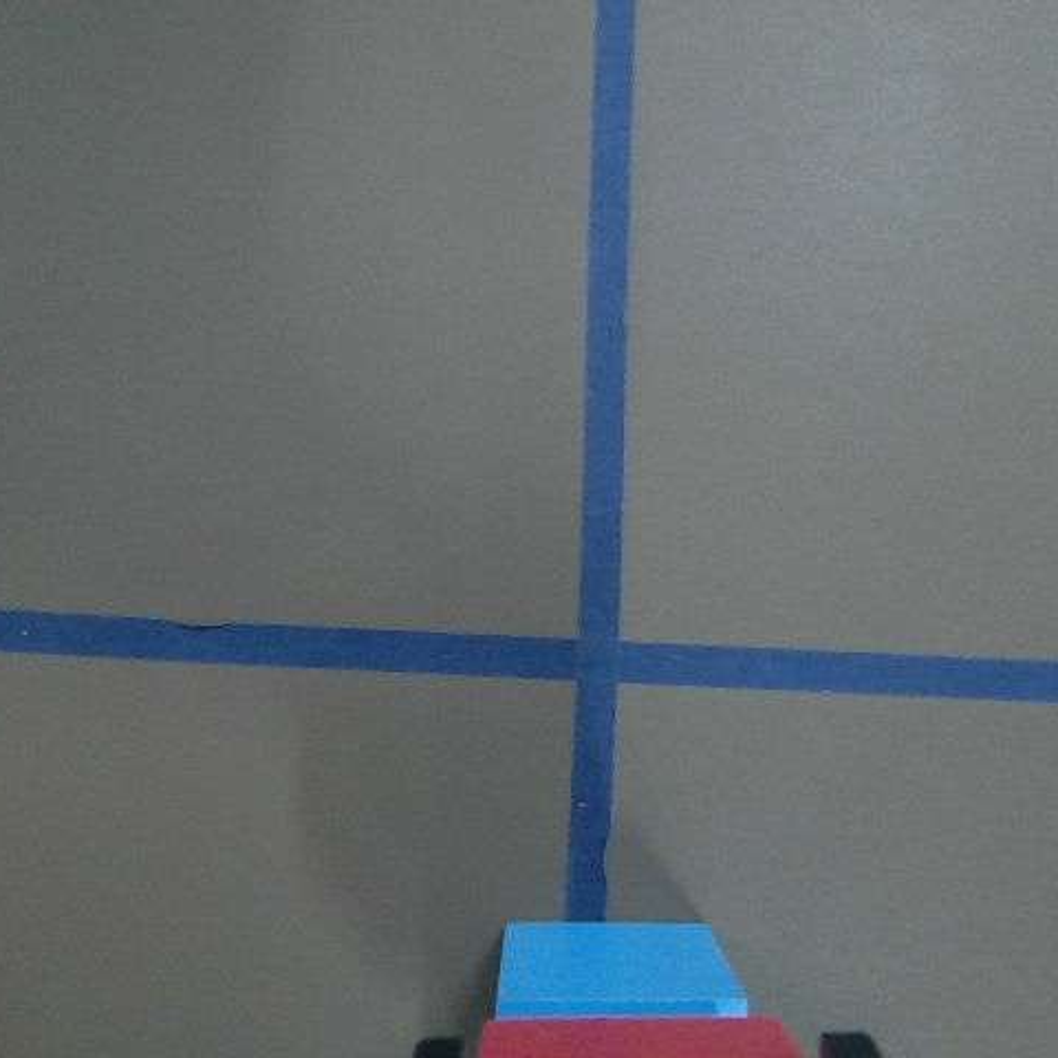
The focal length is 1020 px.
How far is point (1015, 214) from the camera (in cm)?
25.7
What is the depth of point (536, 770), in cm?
24.5
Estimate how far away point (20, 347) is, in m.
0.250
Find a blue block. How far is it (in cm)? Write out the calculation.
Pixel: (574, 990)
Opposite edges: (501, 969), (730, 969)
Span in the image = 730 - 501 = 229 px
Real span ≈ 4.7 cm
Depth = focal length · real span / span in the image = 1020 · 4.7 / 229 = 20.9 cm
